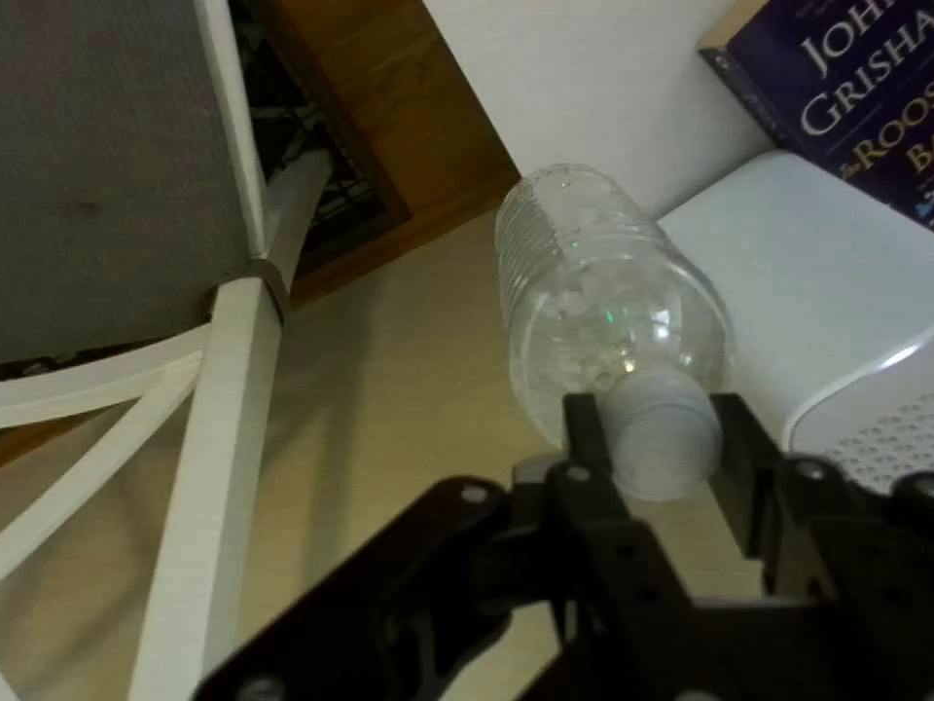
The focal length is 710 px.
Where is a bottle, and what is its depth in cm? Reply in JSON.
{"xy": [612, 308], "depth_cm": 18.7}
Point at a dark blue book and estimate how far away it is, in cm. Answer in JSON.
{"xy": [880, 86], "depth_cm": 36.0}
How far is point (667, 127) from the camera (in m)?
0.380
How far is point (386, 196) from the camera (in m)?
1.020
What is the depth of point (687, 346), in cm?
18.2
